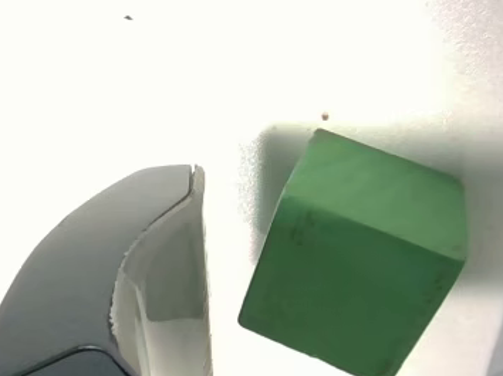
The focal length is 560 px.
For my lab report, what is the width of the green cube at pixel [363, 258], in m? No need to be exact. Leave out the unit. 0.04
